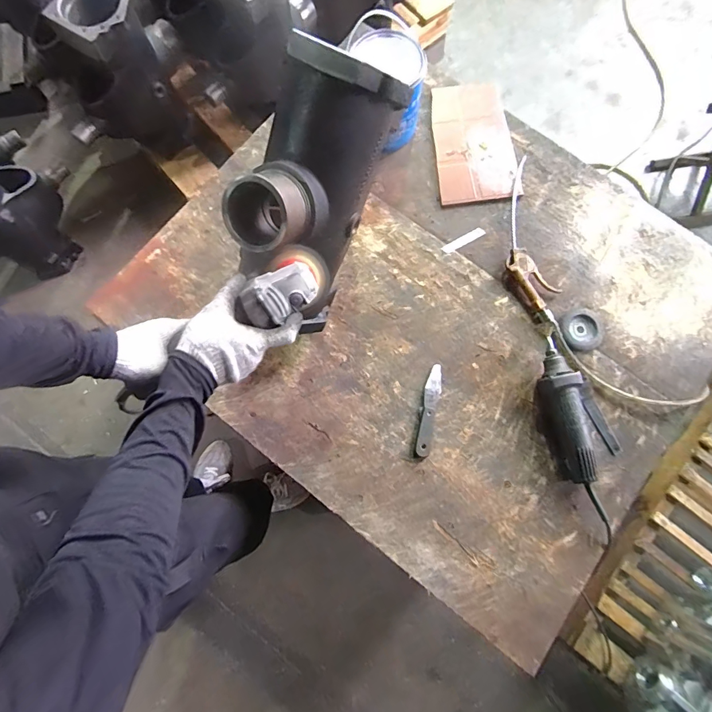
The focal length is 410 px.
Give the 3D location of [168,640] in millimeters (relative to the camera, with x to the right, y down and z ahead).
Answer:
(-534, 809, 1158)

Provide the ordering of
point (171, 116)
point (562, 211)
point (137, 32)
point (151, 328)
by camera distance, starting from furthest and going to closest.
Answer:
1. point (171, 116)
2. point (137, 32)
3. point (562, 211)
4. point (151, 328)

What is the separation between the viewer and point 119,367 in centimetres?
47.0

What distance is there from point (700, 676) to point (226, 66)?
206.5 cm

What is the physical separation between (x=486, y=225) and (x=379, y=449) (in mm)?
541

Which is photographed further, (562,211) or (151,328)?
(562,211)

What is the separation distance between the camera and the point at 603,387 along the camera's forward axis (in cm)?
83.6

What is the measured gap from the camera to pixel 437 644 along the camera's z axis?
4.044 feet

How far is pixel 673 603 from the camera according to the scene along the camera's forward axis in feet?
3.914

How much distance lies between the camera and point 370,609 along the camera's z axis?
1.111m

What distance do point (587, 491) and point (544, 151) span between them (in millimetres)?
748

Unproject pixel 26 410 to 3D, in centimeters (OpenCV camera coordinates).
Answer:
(-102.9, 17.1, 127.1)

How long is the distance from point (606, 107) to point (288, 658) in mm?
2190

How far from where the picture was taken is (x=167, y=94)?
1.256 meters

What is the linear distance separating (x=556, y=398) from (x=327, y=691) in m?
1.083

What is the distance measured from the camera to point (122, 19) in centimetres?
101.8

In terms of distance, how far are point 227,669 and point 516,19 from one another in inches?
99.42

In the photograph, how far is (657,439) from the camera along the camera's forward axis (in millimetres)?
824

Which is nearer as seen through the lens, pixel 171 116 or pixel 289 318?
pixel 289 318

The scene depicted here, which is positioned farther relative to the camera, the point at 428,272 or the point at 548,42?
the point at 548,42

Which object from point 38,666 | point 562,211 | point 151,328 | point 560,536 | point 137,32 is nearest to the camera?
point 38,666

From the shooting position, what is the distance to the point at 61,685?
23.7 centimetres

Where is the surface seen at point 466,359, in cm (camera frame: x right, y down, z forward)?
(22.8, 0.7, 84.2)
